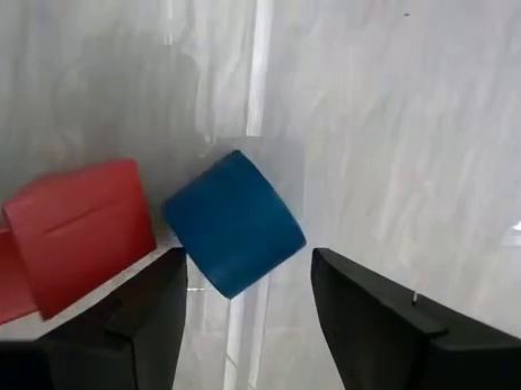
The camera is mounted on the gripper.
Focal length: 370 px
To make space for a caption beside the blue block at (235, 236), away from the red block at (82, 230), should the image be padded on the right or left edge? Format: JSON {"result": "right"}
Is the gripper's right side, from the camera's view, the side facing the red block at (82, 230)? Format: JSON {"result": "no"}
